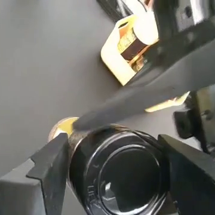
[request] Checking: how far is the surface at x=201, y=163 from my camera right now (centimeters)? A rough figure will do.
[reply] 7 centimeters.
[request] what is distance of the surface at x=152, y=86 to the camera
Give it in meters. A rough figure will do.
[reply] 0.09 meters.
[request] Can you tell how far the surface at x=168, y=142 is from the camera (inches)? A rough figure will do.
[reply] 4 inches.
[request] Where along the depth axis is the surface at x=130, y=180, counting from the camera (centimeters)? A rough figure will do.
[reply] 8 centimeters.
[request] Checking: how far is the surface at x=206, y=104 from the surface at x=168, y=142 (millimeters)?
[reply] 41 millimeters.
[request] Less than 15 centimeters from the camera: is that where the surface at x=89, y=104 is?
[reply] No.
